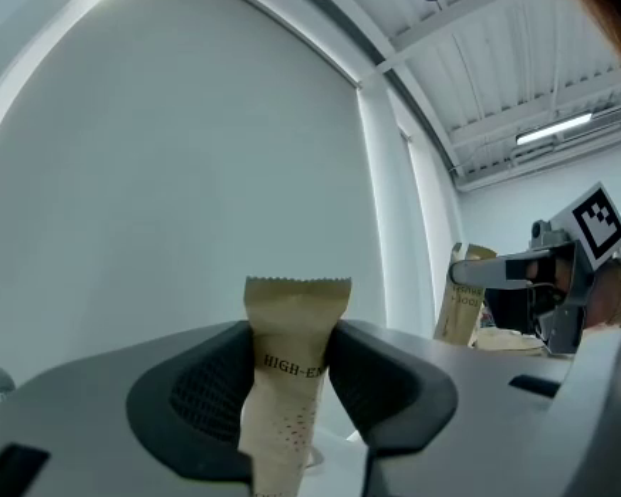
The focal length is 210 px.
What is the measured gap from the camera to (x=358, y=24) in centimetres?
100.0

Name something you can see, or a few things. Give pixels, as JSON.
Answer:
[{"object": "packet", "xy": [293, 340]}]

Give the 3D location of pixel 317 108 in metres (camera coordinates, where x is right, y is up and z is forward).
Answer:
(0.049, 0.735, 0.989)

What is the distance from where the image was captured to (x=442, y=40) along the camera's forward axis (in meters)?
1.07

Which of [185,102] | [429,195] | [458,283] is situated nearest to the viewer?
[458,283]

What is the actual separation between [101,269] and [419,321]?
1.35 metres

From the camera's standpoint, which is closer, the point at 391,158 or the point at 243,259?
the point at 243,259

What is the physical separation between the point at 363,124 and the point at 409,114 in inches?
33.23

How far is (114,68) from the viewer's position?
1.059ft

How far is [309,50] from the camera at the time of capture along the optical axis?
1.03 meters

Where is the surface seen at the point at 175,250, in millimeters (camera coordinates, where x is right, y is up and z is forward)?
(-325, -12, 464)

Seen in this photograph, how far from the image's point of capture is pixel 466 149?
2.77 metres

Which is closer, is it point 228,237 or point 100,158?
point 100,158

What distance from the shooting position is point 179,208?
1.567 ft

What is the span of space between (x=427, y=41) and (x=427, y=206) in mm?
1527

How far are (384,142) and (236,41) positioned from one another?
3.526ft

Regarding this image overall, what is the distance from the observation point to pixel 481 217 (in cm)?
338.2

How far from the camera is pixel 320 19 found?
880 mm
